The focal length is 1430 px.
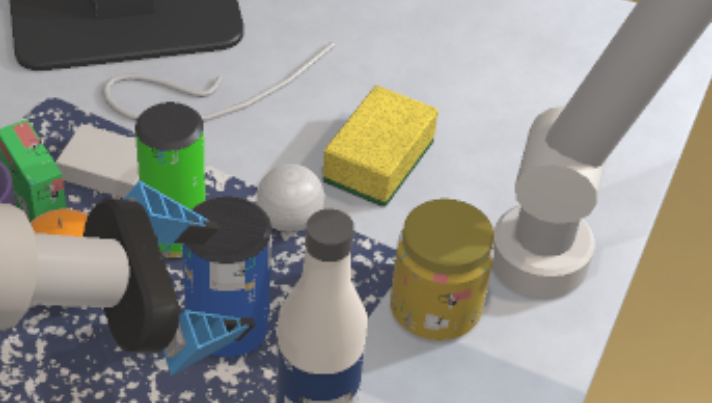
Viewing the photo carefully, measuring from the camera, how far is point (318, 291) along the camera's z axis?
92.8cm

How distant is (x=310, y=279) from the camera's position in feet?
3.033

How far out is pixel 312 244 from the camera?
900 millimetres

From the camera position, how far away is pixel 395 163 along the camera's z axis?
121.5cm
